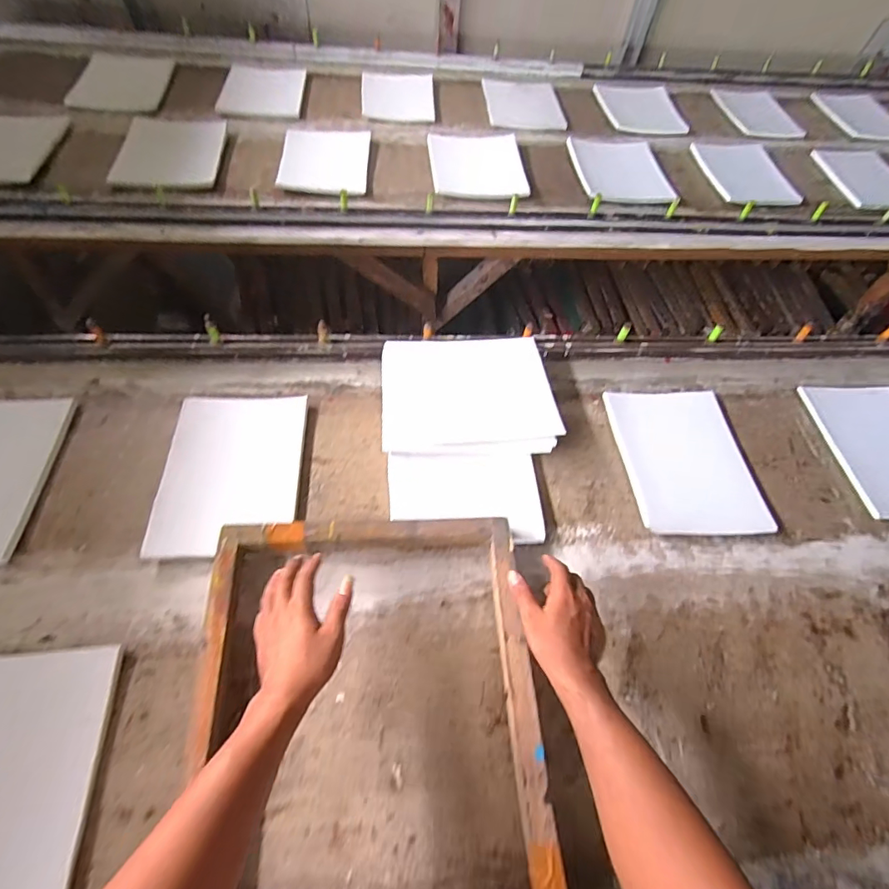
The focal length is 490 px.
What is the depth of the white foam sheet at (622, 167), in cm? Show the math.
Opposite edges: (567, 138), (678, 198)
True size ≈ 32.7 cm
Apparent size = sqrt((678 - 567)^2 + (198 - 138)^2) = 126 px
Depth = focal length * true size / apparent size = 490 * 32.7 / 126 = 127.2 cm
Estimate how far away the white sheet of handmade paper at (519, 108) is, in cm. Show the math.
Opposite edges: (485, 104), (562, 108)
True size ≈ 21.8 cm
Apparent size = sqrt((562 - 485)^2 + (108 - 104)^2) = 77 px
Depth = focal length * true size / apparent size = 490 * 21.8 / 77 = 138.7 cm
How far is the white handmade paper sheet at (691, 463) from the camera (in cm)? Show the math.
Opposite edges: (602, 394), (777, 532)
True size ≈ 38.0 cm
Apparent size = sqrt((777 - 602)^2 + (532 - 394)^2) = 223 px
Depth = focal length * true size / apparent size = 490 * 38.0 / 223 = 83.5 cm
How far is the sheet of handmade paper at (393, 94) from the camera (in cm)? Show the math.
Opposite edges: (361, 96), (434, 99)
True size ≈ 20.7 cm
Apparent size = sqrt((434 - 361)^2 + (99 - 96)^2) = 73 px
Depth = focal length * true size / apparent size = 490 * 20.7 / 73 = 138.9 cm
